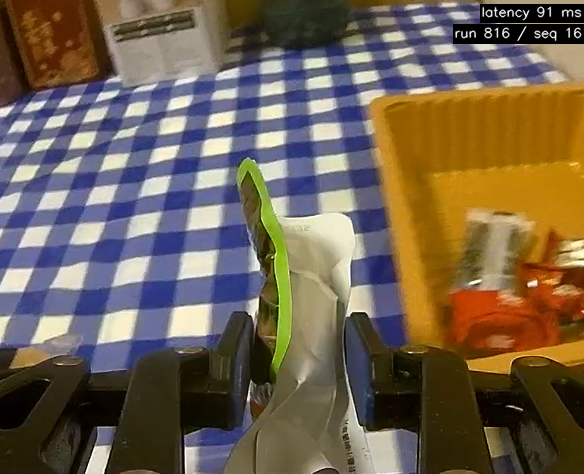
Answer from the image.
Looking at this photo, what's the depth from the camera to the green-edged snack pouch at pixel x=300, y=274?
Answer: approximately 14cm
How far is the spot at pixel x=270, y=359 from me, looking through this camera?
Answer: approximately 13cm
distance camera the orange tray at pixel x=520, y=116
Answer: approximately 43cm
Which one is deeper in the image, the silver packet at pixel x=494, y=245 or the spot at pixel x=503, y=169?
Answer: the spot at pixel x=503, y=169
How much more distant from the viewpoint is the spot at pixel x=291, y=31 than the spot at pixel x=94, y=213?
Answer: approximately 19cm
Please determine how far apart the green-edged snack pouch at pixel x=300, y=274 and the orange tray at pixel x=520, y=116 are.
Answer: approximately 36cm
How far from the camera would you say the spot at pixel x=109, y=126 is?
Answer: approximately 60cm
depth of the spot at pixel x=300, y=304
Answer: approximately 14cm
